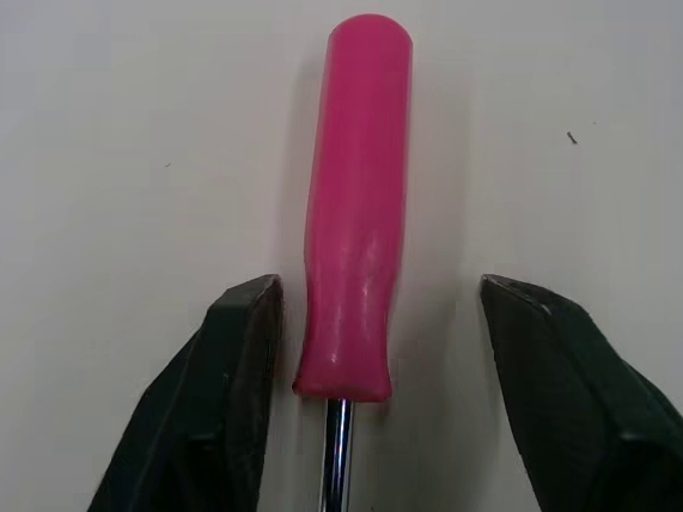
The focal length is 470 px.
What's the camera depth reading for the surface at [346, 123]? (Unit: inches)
4.0 inches
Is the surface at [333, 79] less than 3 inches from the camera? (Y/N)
N
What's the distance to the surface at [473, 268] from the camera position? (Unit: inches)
4.5 inches
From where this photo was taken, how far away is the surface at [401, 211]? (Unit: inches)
4.0 inches
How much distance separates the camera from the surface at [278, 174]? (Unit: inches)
4.7 inches
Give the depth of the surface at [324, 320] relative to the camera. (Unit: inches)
3.6 inches
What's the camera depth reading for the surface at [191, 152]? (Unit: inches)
4.8 inches
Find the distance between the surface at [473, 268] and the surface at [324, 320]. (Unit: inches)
1.7 inches
